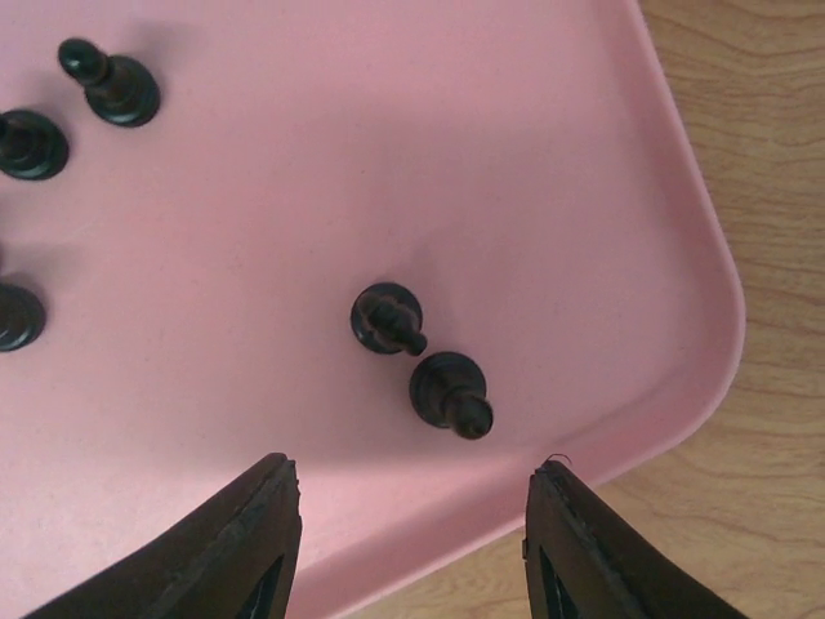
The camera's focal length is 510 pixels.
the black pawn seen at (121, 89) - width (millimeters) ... 13
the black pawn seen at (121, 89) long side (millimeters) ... 22
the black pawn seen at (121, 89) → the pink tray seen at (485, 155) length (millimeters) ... 85
